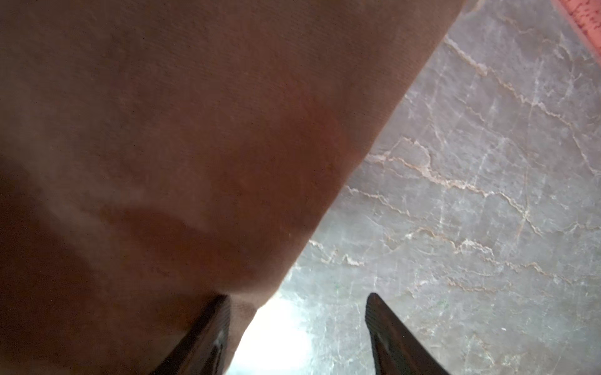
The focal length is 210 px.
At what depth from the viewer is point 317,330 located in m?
0.136

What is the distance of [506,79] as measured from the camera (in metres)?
0.145

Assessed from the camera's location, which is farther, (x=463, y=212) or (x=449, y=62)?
(x=463, y=212)

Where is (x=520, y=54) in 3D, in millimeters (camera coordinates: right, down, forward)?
(152, -84, 144)

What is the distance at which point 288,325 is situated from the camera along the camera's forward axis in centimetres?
13.0

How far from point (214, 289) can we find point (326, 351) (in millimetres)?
96

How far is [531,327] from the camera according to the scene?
19.7 cm

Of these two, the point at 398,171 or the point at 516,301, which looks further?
the point at 516,301

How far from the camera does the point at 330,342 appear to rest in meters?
0.140

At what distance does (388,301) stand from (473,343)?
0.104 m

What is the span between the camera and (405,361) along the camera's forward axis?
0.062 metres

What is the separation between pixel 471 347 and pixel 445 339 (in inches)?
1.30

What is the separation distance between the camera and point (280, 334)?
0.424ft

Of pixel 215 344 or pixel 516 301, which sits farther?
pixel 516 301

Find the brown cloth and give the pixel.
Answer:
(195, 146)

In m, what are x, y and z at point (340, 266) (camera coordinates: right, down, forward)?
(0.026, 0.048, 0.133)

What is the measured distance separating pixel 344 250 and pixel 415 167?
68 mm

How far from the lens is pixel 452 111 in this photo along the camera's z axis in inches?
5.40
